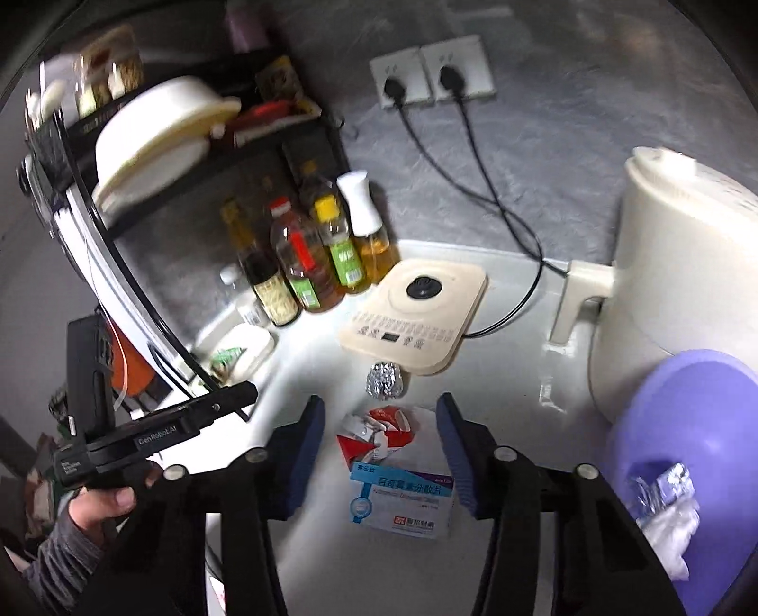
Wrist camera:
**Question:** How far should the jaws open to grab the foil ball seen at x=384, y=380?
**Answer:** About 4 cm.

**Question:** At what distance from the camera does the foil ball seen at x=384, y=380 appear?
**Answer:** The foil ball seen at x=384, y=380 sits about 34 cm away.

